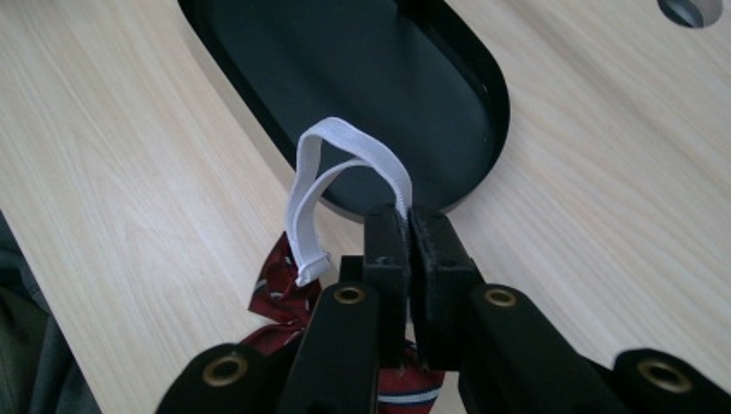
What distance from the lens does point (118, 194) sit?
10.63 inches

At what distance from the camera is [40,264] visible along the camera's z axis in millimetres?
259

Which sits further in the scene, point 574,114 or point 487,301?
point 574,114

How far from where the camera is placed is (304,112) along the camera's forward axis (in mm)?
279

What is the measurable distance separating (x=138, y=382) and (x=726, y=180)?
1.368ft

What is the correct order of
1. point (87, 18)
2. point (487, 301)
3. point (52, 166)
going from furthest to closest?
point (87, 18) → point (52, 166) → point (487, 301)

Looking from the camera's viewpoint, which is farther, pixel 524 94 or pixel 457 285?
pixel 524 94

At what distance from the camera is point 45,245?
262 mm

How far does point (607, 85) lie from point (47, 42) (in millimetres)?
446

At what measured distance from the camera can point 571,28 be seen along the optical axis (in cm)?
29.3

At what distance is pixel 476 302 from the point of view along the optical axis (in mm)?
68

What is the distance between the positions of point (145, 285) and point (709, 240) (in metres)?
0.380

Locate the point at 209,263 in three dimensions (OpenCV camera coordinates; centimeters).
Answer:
(-10.6, 3.8, 25.5)

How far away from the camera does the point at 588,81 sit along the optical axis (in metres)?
0.281

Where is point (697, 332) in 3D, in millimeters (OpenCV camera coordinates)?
(210, 79, 235)

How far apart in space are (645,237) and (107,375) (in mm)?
366

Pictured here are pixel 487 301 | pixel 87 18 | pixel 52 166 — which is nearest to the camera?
pixel 487 301

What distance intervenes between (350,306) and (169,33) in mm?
325

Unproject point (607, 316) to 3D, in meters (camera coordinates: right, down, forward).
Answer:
(0.156, 0.071, 0.239)

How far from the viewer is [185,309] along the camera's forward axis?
24.8 cm

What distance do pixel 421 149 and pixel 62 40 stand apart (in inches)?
12.06

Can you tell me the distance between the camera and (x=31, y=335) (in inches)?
12.41
